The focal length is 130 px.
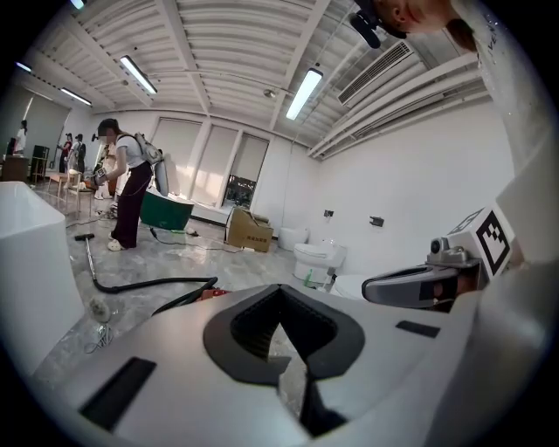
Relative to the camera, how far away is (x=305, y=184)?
136.11 inches

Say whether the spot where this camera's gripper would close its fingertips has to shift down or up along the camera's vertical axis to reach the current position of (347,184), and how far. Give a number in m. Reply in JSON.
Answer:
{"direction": "up", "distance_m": 0.752}

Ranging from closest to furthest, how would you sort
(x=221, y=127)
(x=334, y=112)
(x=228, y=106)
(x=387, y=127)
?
1. (x=387, y=127)
2. (x=334, y=112)
3. (x=228, y=106)
4. (x=221, y=127)

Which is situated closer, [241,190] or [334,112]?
[334,112]

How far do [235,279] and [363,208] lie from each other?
2004 mm

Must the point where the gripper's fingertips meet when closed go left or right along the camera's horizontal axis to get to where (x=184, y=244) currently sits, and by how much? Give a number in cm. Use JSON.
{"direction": "left", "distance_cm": 133.0}

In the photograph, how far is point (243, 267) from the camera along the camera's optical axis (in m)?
1.601

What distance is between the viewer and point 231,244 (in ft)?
7.127

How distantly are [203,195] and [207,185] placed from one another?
0.287 metres

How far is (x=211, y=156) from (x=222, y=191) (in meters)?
1.002

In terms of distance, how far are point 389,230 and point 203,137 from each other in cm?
429.5

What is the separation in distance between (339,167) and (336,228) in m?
1.374

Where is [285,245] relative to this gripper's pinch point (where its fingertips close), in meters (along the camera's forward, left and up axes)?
(2.844, -0.140, -0.495)

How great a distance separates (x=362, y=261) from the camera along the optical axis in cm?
159.6

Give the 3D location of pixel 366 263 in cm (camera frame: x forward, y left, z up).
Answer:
(152.3, -116.6, -55.4)

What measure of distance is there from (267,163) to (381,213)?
2782mm

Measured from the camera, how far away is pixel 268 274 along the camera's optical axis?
5.364ft

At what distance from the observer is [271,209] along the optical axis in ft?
11.094

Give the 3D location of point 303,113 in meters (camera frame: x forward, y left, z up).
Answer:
(2.240, -0.512, 2.242)

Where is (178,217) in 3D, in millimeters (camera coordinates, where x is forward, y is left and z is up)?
(1892, 1665, 64)

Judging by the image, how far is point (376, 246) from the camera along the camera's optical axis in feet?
4.780

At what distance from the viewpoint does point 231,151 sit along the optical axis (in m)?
3.114

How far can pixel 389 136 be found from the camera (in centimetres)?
146.2

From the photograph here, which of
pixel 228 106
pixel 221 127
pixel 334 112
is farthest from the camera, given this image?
pixel 221 127

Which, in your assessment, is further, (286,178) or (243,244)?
(286,178)

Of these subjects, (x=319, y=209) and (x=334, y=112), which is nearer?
(x=334, y=112)

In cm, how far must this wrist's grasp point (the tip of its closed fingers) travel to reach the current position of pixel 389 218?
185.7
